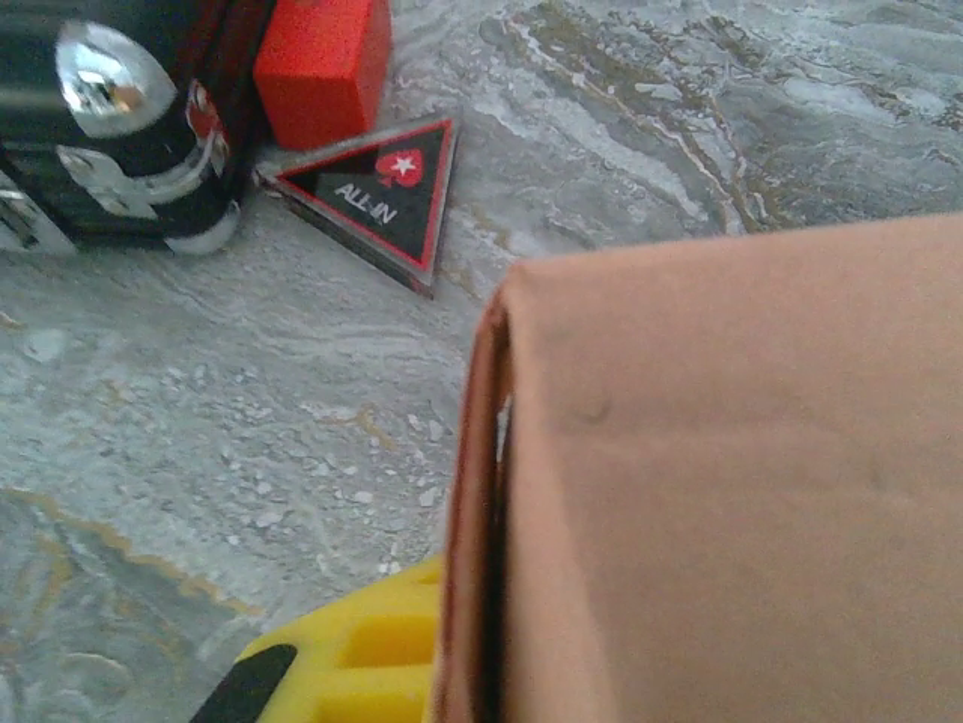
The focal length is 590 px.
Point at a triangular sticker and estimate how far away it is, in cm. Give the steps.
Location: (372, 189)
Endpoints: (261, 178), (443, 207)
Span in pixels = √((443 − 261)² + (207 − 178)²) = 184 px
True span ≈ 5.6 cm
Depth = focal length × true span ÷ span in pixels = 590 × 5.6 ÷ 184 = 18.0 cm
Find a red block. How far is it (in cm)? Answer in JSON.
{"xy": [325, 48], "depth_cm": 17.1}
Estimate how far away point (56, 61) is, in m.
0.116
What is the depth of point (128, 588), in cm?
13.3
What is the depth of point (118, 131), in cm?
12.3
